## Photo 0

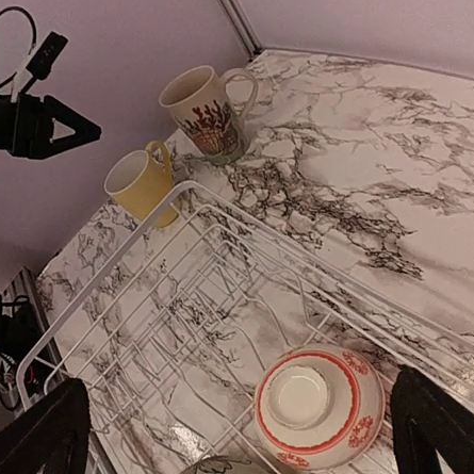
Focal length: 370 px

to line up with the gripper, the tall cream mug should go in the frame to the right.
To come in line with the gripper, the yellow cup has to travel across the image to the right.
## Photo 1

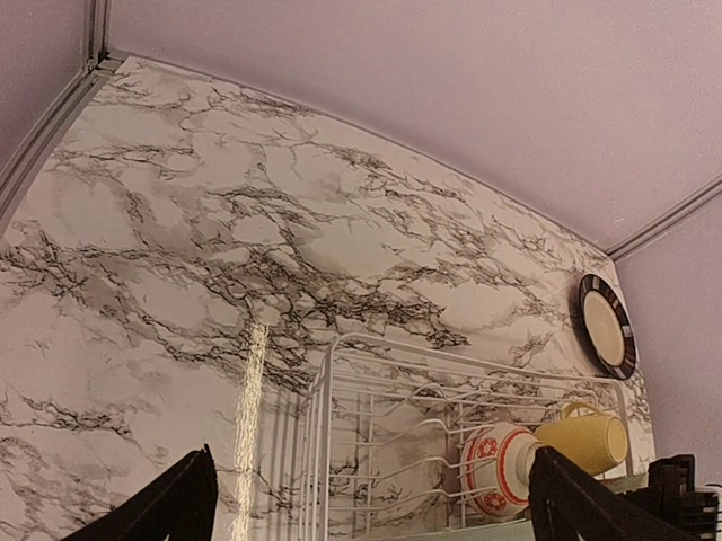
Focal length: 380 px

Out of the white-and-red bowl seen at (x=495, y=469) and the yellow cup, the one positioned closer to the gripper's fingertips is the white-and-red bowl.
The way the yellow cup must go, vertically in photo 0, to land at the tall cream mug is up.
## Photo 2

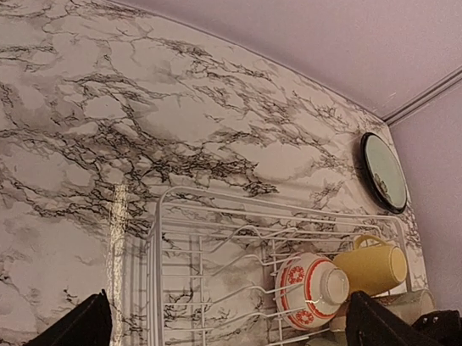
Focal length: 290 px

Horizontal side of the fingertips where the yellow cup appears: right
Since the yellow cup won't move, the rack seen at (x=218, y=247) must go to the right in the image to meet it.
